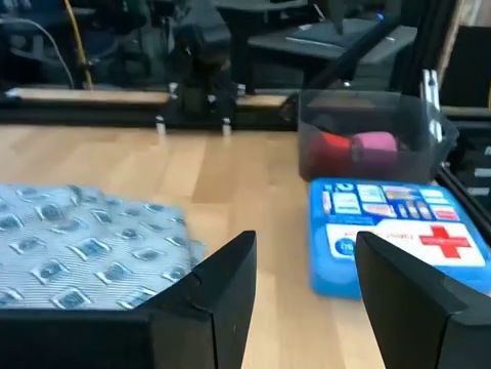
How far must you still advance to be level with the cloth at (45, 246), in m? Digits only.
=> 0.111
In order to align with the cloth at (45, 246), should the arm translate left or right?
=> left
